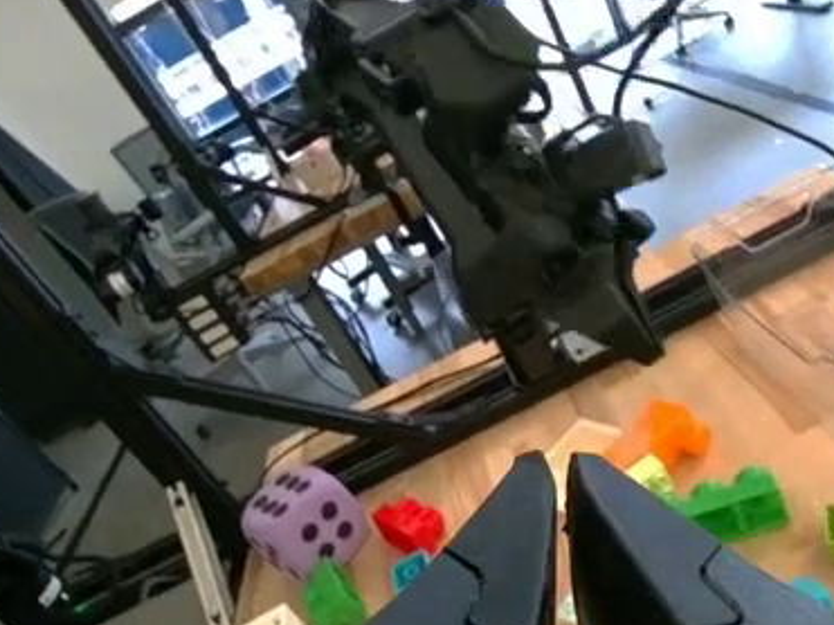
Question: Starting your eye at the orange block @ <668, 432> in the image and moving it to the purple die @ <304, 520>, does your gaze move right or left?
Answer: Left

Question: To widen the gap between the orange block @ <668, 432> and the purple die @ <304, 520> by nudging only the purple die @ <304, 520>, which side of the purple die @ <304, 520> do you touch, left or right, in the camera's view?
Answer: Right

